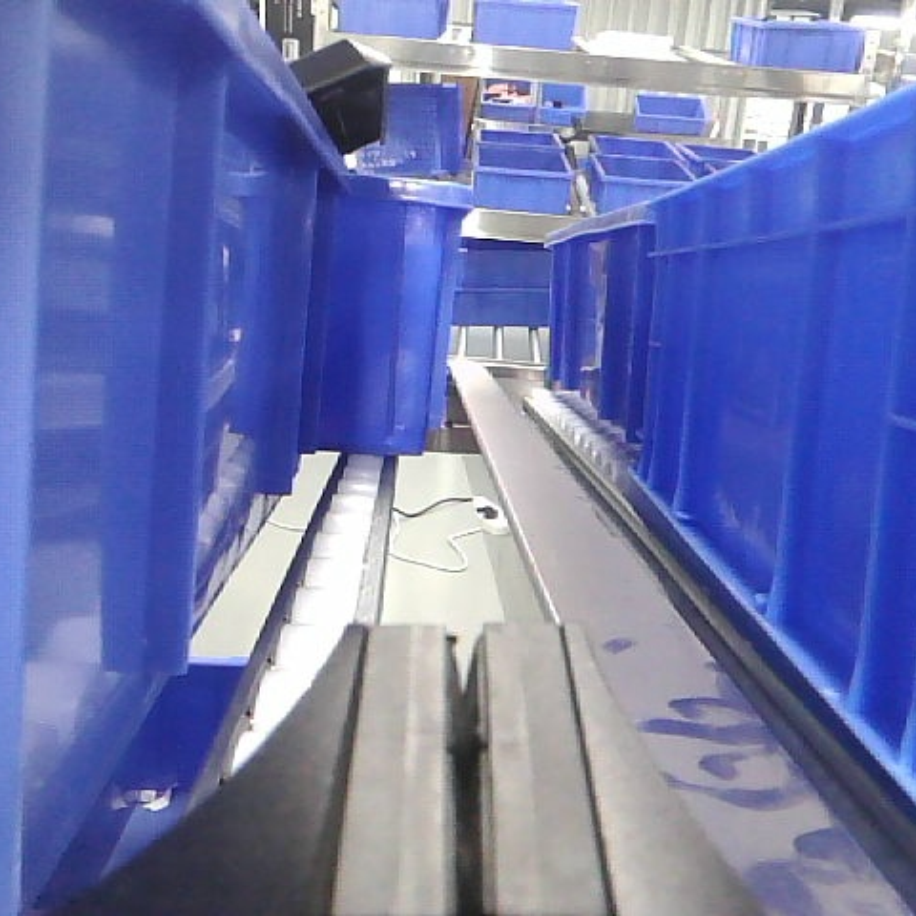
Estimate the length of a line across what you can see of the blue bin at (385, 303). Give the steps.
Actual span ~ 18.2 cm
Endpoints: (371, 453), (398, 180)
Span in pixels = sqrt((398 - 371)**2 + (453 - 180)**2) = 274 px
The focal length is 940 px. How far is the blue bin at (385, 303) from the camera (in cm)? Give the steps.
Distance from the camera = focal length * actual span / span in pixels = 940 * 18.2 / 274 = 62.4 cm
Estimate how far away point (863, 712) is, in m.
0.244
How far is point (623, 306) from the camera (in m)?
0.593
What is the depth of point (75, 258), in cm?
17.6
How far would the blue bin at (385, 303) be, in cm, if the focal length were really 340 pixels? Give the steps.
Distance from the camera = focal length * actual span / span in pixels = 340 * 18.2 / 274 = 22.6 cm
